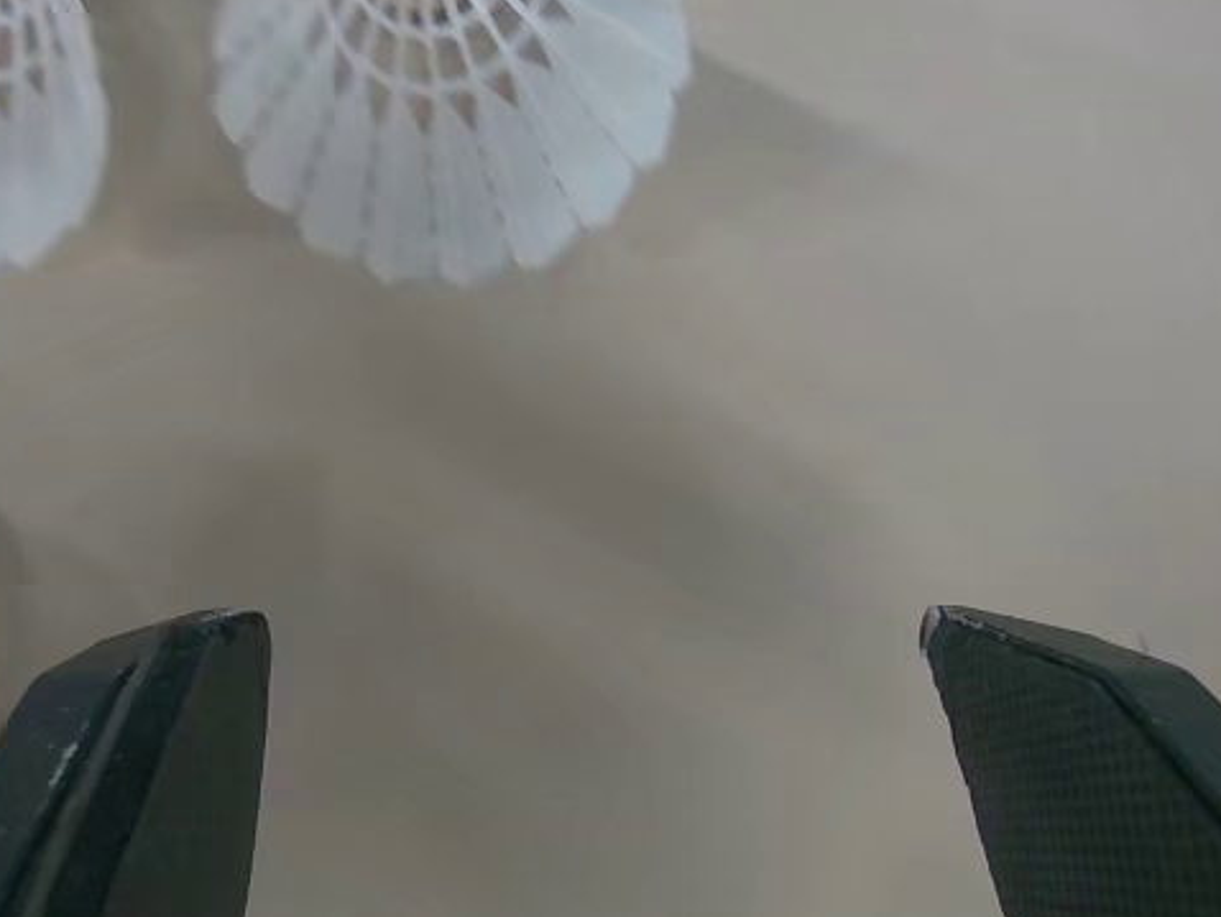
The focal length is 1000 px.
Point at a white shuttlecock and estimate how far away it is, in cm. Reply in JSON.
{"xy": [450, 98], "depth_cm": 14.8}
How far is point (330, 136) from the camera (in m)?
0.144
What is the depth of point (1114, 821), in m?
0.072
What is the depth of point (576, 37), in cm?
15.3
